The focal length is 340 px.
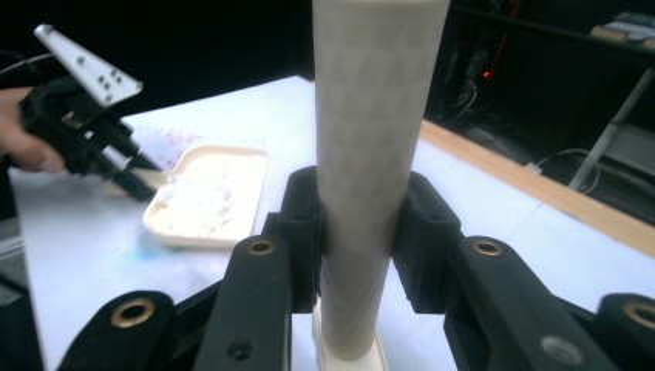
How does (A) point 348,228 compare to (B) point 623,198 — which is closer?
(A) point 348,228

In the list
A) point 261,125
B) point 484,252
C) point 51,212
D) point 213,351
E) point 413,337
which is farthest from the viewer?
point 261,125

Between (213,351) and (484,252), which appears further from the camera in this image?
(484,252)

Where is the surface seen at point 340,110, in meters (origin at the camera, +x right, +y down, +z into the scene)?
(0.003, -0.015, 0.069)

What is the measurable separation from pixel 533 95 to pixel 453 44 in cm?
56.5

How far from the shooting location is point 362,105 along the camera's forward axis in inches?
2.60

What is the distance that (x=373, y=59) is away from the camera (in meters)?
0.06

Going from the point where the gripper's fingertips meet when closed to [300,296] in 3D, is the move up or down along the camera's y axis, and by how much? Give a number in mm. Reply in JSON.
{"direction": "down", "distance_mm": 20}

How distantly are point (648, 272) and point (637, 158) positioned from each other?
1.39 m

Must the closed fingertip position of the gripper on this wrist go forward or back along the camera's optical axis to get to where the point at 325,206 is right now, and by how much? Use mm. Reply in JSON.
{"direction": "back", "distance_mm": 25}

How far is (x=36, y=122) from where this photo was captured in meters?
0.30

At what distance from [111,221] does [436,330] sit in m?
0.34

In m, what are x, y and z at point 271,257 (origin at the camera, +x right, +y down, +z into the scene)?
(-0.011, 0.015, 0.068)

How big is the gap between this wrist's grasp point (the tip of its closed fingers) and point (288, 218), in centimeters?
3.9

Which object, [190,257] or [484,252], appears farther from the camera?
[190,257]

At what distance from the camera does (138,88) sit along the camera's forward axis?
340mm

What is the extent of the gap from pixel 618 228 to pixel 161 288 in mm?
525

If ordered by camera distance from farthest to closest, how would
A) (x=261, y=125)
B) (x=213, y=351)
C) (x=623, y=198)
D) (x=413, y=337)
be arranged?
1. (x=623, y=198)
2. (x=261, y=125)
3. (x=413, y=337)
4. (x=213, y=351)

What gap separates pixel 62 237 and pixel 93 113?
0.13 m

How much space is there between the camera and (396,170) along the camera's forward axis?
0.08 m

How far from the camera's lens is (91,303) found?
0.28m

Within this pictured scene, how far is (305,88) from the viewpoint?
2.186ft

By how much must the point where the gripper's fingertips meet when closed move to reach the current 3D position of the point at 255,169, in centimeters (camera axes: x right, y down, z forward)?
(-10.1, -2.7, 32.5)

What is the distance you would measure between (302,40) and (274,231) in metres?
1.53

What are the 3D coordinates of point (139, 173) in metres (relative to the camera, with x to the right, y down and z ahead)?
(-0.215, -0.013, 0.384)

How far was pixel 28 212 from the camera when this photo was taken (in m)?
0.35

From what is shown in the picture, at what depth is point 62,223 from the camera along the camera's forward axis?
345mm
